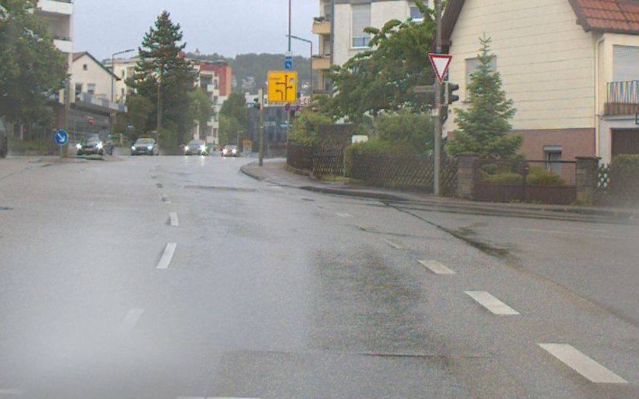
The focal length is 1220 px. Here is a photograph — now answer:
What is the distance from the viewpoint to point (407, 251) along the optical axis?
1611 centimetres

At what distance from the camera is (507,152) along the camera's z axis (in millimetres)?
31780

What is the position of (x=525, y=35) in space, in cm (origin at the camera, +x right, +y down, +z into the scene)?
(600, -454, 3513)

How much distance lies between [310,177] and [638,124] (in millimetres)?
11756

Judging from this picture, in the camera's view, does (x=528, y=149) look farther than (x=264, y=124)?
No

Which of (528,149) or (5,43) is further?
(5,43)

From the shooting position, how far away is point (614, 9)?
3282 centimetres

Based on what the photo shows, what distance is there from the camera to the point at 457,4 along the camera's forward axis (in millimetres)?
37867

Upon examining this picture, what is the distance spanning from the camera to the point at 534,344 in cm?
920

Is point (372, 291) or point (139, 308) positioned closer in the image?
point (139, 308)

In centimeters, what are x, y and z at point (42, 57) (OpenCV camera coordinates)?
(-1680, -821, 7474)

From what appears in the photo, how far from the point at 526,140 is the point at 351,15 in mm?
30658

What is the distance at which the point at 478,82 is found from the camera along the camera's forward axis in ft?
106

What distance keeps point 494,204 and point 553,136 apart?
611cm

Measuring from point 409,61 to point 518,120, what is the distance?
6.41 metres

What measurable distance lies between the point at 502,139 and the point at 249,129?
3209 centimetres

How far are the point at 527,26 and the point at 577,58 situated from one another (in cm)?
252

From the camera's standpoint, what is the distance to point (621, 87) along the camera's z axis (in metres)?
32.6

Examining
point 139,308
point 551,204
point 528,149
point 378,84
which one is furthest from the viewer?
point 378,84

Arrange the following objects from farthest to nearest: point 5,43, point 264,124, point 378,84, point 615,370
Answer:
point 5,43, point 264,124, point 378,84, point 615,370

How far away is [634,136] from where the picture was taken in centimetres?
3147

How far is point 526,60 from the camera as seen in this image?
35.1 meters

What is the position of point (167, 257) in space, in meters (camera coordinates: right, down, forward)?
(-1.82, 0.66, 14.85)
